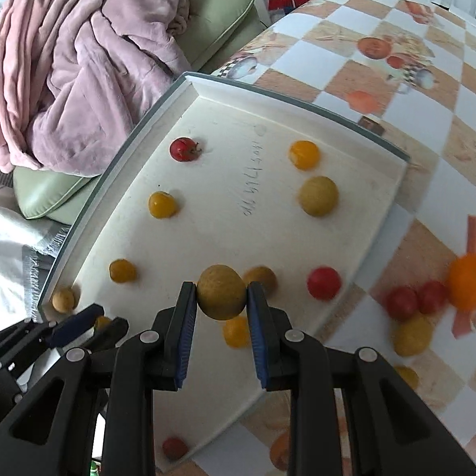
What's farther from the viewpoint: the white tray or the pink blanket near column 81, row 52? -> The pink blanket is the farther one.
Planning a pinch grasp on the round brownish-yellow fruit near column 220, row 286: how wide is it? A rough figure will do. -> I'd put it at 2 centimetres.
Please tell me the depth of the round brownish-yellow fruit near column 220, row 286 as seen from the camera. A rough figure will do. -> Around 11 centimetres.
